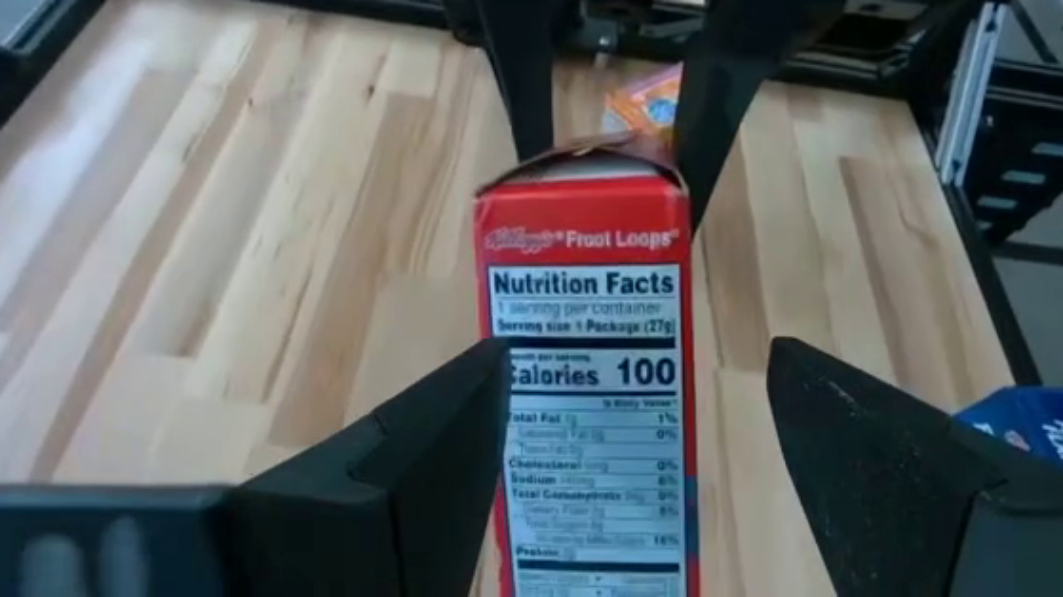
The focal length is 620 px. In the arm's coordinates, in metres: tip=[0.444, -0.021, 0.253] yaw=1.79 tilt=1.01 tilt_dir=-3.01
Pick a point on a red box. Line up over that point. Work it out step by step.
Red box: at (580, 217)
Spot straight below the gripper: (645, 373)
Error right in the image ≈ -0.014 m
Error up in the image ≈ 0.021 m
Image right, in the arm's axes = (cos(yaw), sin(yaw)) = (cos(1.79), sin(1.79)) = (-0.217, 0.976)
Image up, in the arm's axes = (-sin(yaw), cos(yaw)) = (-0.976, -0.217)
Move = error right * image right + error up * image up = -0.014 * (-0.217, 0.976) + 0.021 * (-0.976, -0.217) = (-0.017, -0.018) m
New position = tip + move = (0.444, -0.021) + (-0.017, -0.018) = (0.427, -0.039) m
Distance to move = sqrt((-0.017)^2 + (-0.018)^2) = 0.025 m
Lined up to begin with (within 0.02 m)? 0.025 >= 0.02, so no
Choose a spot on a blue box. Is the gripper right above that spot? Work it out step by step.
Blue box: at (1046, 419)
Spot straight below the gripper: (645, 373)
Error right in the image ≈ 0.218 m
Error up in the image ≈ 0.060 m (as if seen from straight overhead; perspective puts the point's pixel below the landing spot)
Image right, in the arm's axes = (cos(yaw), sin(yaw)) = (cos(1.79), sin(1.79)) = (-0.217, 0.976)
Image up, in the arm's axes = (-sin(yaw), cos(yaw)) = (-0.976, -0.217)
Move = error right * image right + error up * image up = 0.218 * (-0.217, 0.976) + 0.060 * (-0.976, -0.217) = (-0.106, 0.200) m
New position = tip + move = (0.444, -0.021) + (-0.106, 0.200) = (0.338, 0.179) m
Distance to move = sqrt((-0.106)^2 + 0.200^2) = 0.226 m
Lined up (within 0.02 m)? 0.226 >= 0.02, so no
